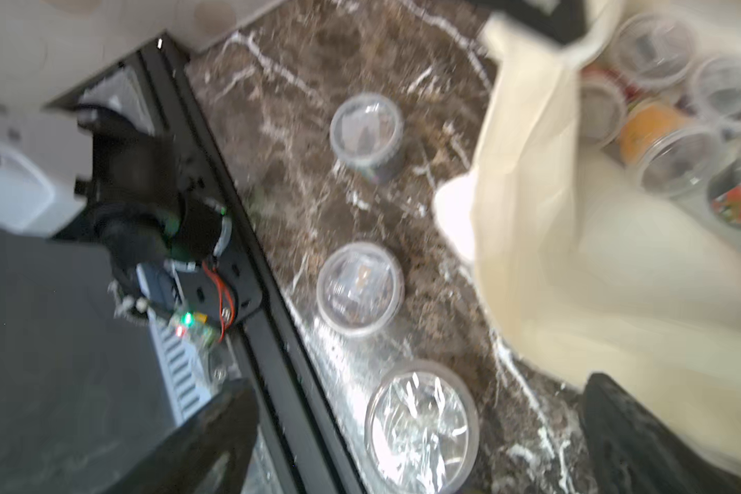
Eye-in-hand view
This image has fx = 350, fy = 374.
Question: Forward distance along the approach axis, fingertips to the orange label located at (654, 119)? (in cm)
Answer: 22 cm

Question: You're trying to reach the orange label located at (654, 119). Move left or right?
Answer: right

